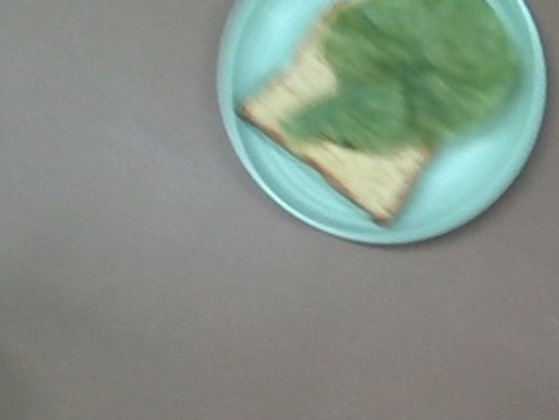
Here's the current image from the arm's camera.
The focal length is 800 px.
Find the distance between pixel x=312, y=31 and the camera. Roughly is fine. From where the picture was taken, pixel x=312, y=31 is about 0.51 m away.
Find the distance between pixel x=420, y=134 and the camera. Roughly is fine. From where the picture was taken, pixel x=420, y=134 is about 0.48 m away.
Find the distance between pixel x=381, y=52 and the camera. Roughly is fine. From where the picture was taken, pixel x=381, y=52 is about 0.49 m away.
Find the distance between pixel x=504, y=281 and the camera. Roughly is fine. From where the picture was taken, pixel x=504, y=281 is about 0.49 m away.
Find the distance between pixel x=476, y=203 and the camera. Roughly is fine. From where the picture was taken, pixel x=476, y=203 is about 0.48 m away.
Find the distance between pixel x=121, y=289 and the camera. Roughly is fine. From where the picture was taken, pixel x=121, y=289 is about 0.54 m away.
